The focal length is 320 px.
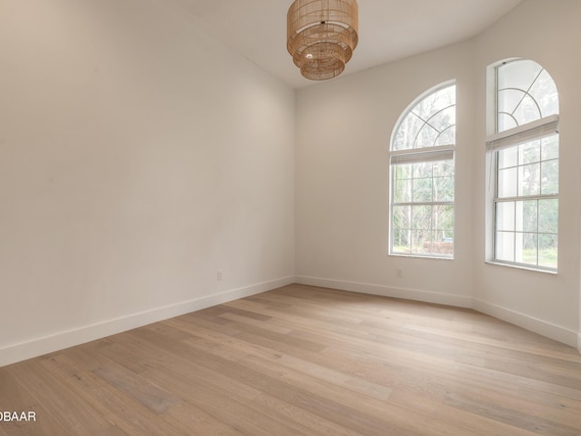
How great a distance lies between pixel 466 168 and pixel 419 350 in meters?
2.49

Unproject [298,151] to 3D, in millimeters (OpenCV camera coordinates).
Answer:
(135, -1153, 5573)

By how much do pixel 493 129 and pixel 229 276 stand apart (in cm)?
374

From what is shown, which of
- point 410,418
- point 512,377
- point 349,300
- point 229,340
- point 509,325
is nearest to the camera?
point 410,418

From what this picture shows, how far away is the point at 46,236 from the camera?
2573mm

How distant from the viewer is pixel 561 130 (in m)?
3.03

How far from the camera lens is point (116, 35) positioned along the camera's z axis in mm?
3048

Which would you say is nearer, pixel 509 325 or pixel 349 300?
pixel 509 325

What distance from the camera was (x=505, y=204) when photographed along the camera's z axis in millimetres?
3783

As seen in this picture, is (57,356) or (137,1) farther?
(137,1)

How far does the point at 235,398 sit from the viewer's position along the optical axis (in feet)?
6.47

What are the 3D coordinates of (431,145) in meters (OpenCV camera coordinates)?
(1.93, -1.00, 4.47)

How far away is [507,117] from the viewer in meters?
3.74

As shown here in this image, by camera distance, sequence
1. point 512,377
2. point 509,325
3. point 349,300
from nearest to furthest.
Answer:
point 512,377
point 509,325
point 349,300

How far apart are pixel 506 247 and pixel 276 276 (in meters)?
3.13

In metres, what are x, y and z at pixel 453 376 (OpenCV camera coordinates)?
(1.16, 1.12, 2.32)

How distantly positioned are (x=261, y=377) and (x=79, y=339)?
172cm

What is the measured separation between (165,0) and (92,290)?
3.07 meters

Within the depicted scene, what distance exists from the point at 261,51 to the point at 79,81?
242cm

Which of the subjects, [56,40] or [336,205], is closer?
[56,40]

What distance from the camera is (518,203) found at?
11.8 feet

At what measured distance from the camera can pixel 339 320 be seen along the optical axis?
356 centimetres

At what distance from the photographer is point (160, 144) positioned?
344 centimetres
